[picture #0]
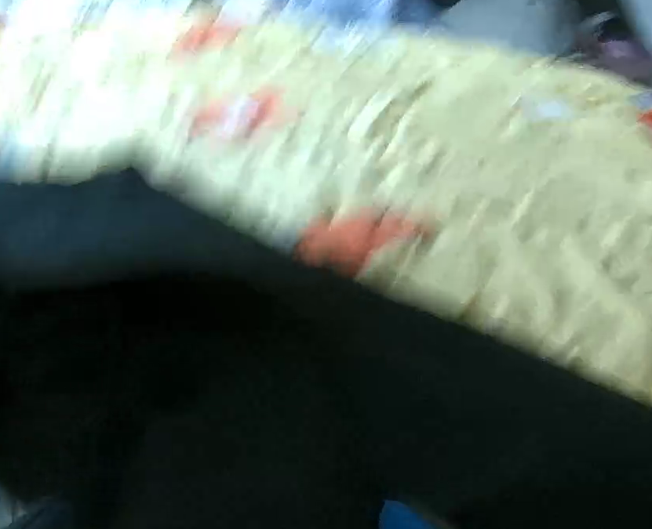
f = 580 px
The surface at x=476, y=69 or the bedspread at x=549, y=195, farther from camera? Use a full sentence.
Of the surface at x=476, y=69 and the bedspread at x=549, y=195, the one sitting further away is the surface at x=476, y=69.

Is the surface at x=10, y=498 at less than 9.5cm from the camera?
No.

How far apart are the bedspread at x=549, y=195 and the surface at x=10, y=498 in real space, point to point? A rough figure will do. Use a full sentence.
Between the bedspread at x=549, y=195 and the surface at x=10, y=498, the distance is 34cm.

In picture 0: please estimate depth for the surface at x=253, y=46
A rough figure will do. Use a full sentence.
Along the camera's viewing axis, the surface at x=253, y=46 is 66cm out.

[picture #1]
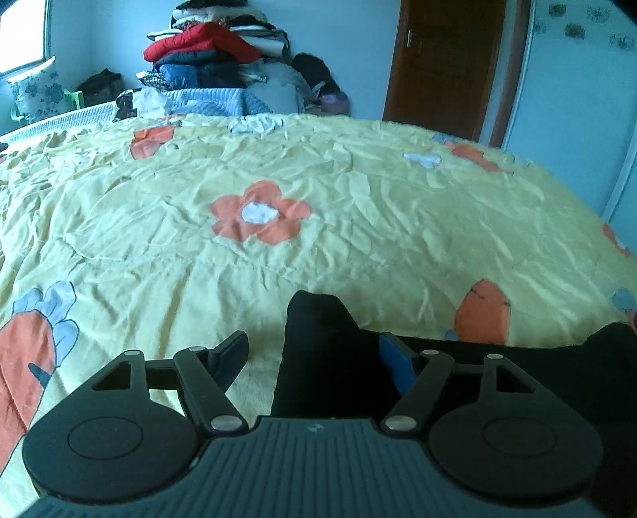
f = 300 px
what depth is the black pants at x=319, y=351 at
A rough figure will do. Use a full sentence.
The camera's distance to the black pants at x=319, y=351 comes out to 14cm.

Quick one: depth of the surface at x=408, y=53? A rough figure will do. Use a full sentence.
Relative to the camera, the surface at x=408, y=53 sits at a depth of 173cm.

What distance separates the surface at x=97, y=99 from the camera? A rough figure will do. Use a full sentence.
The camera sees the surface at x=97, y=99 at a depth of 162cm.

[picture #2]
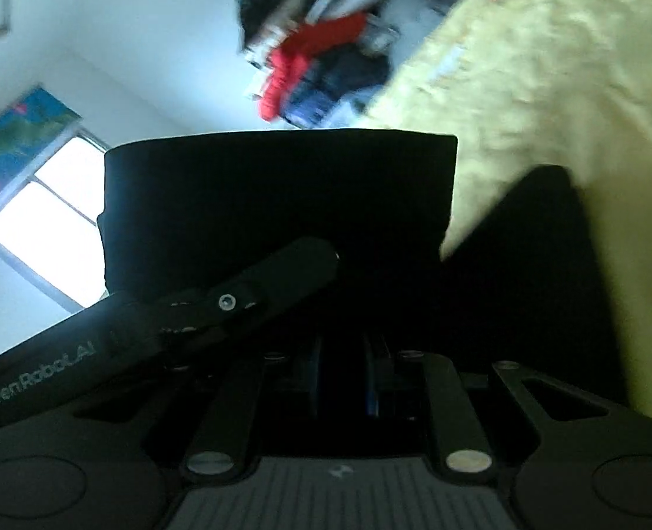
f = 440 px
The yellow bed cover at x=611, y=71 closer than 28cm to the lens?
Yes.

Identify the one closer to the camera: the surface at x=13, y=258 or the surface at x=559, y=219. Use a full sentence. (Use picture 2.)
Measured from the camera, the closer of the surface at x=13, y=258 and the surface at x=559, y=219 is the surface at x=559, y=219.

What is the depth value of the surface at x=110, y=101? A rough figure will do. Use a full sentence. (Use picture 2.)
The camera sees the surface at x=110, y=101 at a depth of 291cm.

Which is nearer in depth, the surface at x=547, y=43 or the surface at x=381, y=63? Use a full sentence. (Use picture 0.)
Comparing the surface at x=547, y=43 and the surface at x=381, y=63, the smaller distance from the camera belongs to the surface at x=381, y=63.

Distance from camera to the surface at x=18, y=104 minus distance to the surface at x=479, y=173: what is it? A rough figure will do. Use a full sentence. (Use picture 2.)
The surface at x=18, y=104 is farther from the camera than the surface at x=479, y=173 by 221cm.

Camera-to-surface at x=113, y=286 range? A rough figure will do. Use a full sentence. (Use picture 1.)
The range from the camera to the surface at x=113, y=286 is 18cm.

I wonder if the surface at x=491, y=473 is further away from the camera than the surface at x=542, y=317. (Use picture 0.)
No.

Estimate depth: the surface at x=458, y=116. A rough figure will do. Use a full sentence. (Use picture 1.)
Looking through the camera, the surface at x=458, y=116 is about 202cm away.

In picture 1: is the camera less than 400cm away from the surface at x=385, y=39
Yes.

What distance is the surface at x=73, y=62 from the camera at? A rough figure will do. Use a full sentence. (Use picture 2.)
The surface at x=73, y=62 has a depth from the camera of 283cm.

